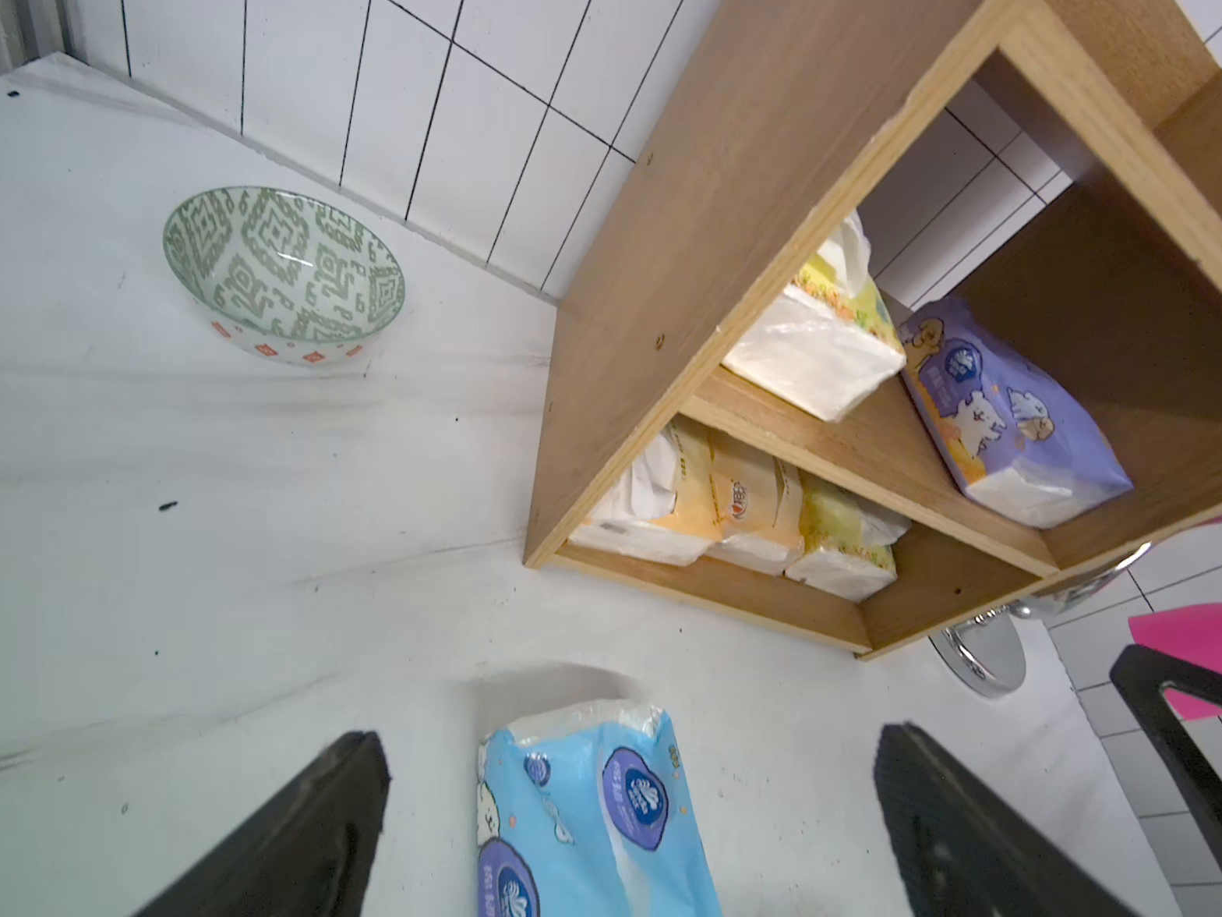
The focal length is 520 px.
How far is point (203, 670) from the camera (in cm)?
23.0
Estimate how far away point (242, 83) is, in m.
0.404
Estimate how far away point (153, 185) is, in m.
0.346
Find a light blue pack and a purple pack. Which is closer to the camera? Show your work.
Light blue pack: at (588, 833), depth ≈ 23.6 cm
Purple pack: at (1024, 451), depth ≈ 29.8 cm
Depths: 23.6 < 29.8
Closer: light blue pack
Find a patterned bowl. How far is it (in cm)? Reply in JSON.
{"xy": [281, 265], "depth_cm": 34.1}
